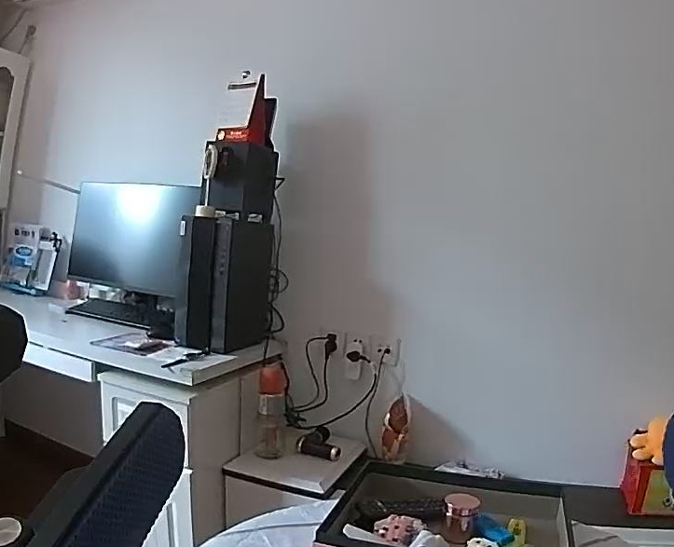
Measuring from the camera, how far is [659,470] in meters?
1.263

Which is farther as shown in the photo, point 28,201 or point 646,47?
point 28,201

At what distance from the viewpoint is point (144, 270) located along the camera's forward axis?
1.809 m

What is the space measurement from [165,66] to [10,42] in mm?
1083

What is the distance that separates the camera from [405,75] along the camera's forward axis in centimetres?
169.7

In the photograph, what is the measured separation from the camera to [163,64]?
78.66 inches

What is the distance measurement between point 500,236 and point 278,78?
2.928 feet

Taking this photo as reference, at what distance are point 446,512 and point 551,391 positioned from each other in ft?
3.328

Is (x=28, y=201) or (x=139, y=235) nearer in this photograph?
(x=139, y=235)

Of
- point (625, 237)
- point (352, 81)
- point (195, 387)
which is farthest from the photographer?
point (352, 81)

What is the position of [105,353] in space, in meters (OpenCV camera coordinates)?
(-0.607, 0.210, 1.409)

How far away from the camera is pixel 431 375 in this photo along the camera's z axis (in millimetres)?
1666

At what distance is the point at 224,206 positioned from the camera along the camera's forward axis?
1.573 meters

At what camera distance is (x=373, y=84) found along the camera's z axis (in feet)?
5.674

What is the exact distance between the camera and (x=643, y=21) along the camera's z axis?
1457 millimetres

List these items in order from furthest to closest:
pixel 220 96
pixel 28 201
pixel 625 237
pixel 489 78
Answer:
pixel 28 201 > pixel 220 96 > pixel 489 78 > pixel 625 237

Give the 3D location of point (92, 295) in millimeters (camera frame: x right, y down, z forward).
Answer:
(-924, 90, 2033)

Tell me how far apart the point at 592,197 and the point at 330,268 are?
81.1cm

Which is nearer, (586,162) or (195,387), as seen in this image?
(195,387)

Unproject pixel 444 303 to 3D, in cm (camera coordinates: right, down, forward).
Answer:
(31.0, 8.8, 165.4)

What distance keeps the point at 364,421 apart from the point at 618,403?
76.0cm

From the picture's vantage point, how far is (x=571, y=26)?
1.531m

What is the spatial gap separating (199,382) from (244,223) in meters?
0.465
